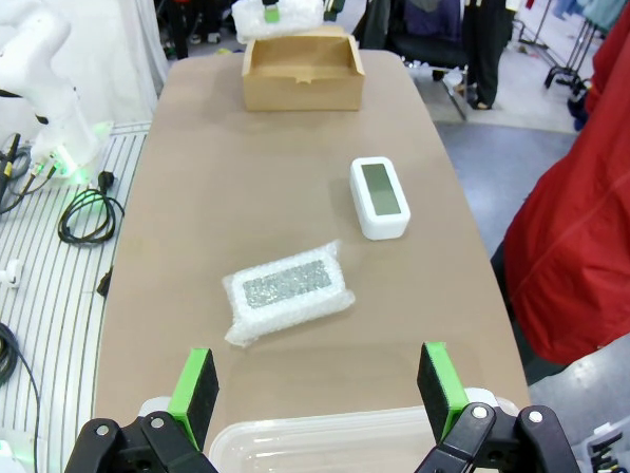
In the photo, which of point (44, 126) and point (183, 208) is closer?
point (183, 208)

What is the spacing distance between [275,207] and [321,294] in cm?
20.3

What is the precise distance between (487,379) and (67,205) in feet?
3.031

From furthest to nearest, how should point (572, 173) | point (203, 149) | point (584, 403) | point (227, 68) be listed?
point (584, 403) → point (227, 68) → point (203, 149) → point (572, 173)

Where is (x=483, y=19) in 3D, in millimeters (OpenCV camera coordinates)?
(1028, -1329, 1932)

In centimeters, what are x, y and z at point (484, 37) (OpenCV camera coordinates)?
(105.5, -124.3, 201.2)

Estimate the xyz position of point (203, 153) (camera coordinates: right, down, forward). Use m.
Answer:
(-0.210, -0.157, 0.694)

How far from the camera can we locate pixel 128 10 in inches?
59.42

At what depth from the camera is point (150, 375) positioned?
1.486 ft

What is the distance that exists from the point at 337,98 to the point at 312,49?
0.191 metres

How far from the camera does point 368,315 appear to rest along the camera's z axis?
521mm

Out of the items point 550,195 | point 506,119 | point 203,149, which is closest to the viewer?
point 550,195

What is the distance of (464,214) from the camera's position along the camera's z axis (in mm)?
633

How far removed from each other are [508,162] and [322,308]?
2055 mm

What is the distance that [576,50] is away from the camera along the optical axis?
2663mm

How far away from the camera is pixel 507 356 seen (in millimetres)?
486

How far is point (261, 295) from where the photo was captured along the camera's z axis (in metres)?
0.472

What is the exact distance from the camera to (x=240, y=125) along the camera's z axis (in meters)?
0.745

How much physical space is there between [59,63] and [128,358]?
1.810 metres

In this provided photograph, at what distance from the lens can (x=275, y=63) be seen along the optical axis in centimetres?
87.1

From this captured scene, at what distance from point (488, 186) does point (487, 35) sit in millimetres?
980

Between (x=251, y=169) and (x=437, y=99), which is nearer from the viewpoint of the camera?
(x=251, y=169)
